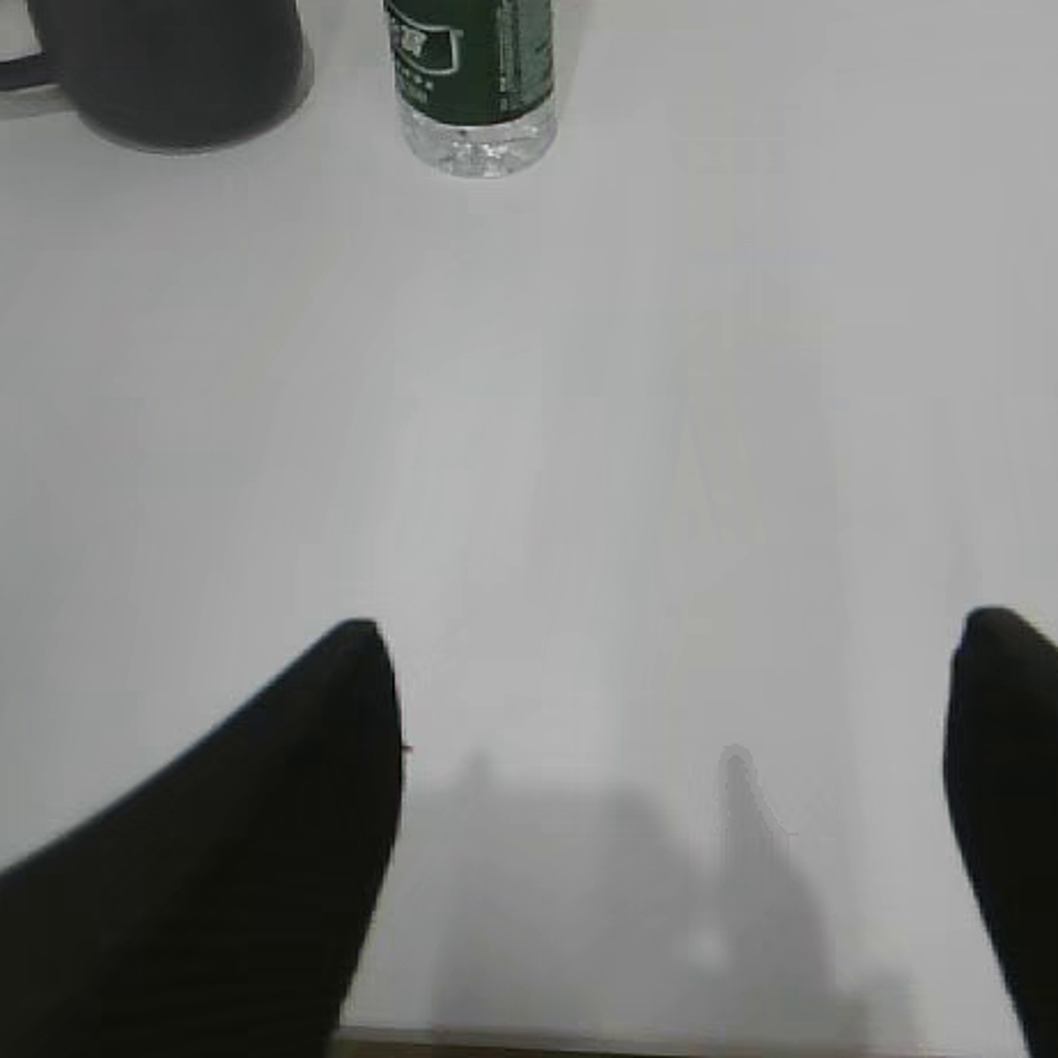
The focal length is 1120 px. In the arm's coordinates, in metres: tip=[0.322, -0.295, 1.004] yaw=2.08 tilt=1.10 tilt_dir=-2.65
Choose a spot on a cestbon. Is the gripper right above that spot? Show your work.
Cestbon: at (467, 60)
Where the gripper would land: (657, 1045)
Gap right in the image ≈ -0.062 m
Gap up in the image ≈ 0.279 m
Image right, in the arm's axes = (cos(yaw), sin(yaw)) = (cos(2.08), sin(2.08)) = (-0.487, 0.873)
Image up, in the arm's axes = (-sin(yaw), cos(yaw)) = (-0.873, -0.487)
Move = gap right · image right + gap up · image up = -0.062 · (-0.487, 0.873) + 0.279 · (-0.873, -0.487) = (-0.213, -0.190) m
Target = tip + move = (0.322, -0.295) + (-0.213, -0.190) = (0.109, -0.485) m
Length of the move = √((-0.213)² + (-0.190)²) = 0.285 m
Lined up (within 0.02 m)? 0.285 ≥ 0.02, so no
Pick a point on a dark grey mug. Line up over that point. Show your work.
Dark grey mug: at (164, 51)
Where the gripper would land: (657, 1045)
Gap right in the image ≈ -0.162 m
Gap up in the image ≈ 0.288 m
Image right, in the arm's axes = (cos(yaw), sin(yaw)) = (cos(2.08), sin(2.08)) = (-0.487, 0.873)
Image up, in the arm's axes = (-sin(yaw), cos(yaw)) = (-0.873, -0.487)
Move = gap right · image right + gap up · image up = -0.162 · (-0.487, 0.873) + 0.288 · (-0.873, -0.487) = (-0.173, -0.282) m
Target = tip + move = (0.322, -0.295) + (-0.173, -0.282) = (0.149, -0.577) m
Length of the move = √((-0.173)² + (-0.282)²) = 0.331 m
Lined up before moving (within 0.02 m)? 0.331 ≥ 0.02, so no
